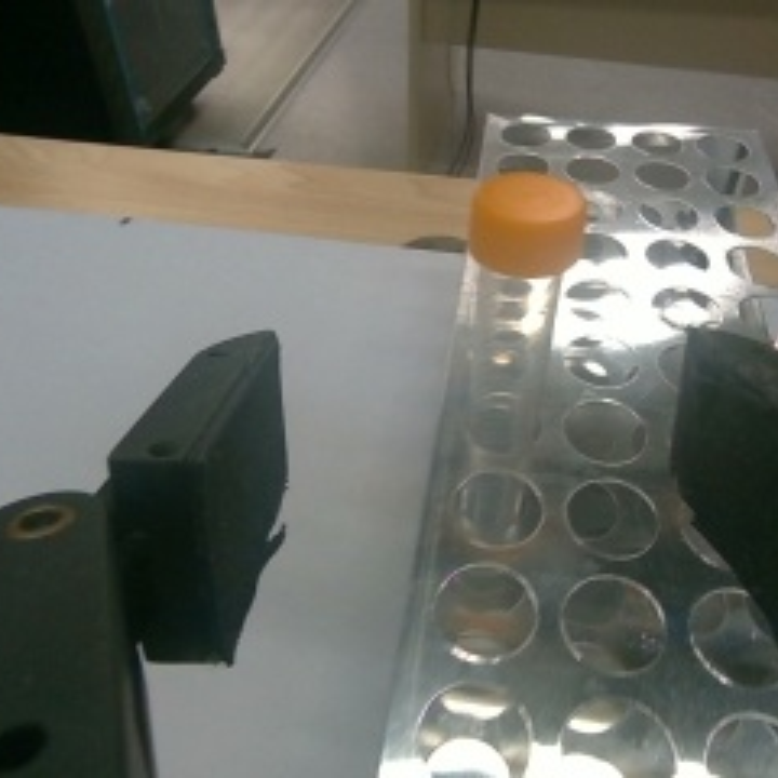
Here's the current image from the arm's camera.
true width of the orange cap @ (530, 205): 1.9 centimeters
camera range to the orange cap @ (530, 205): 12.4 centimeters
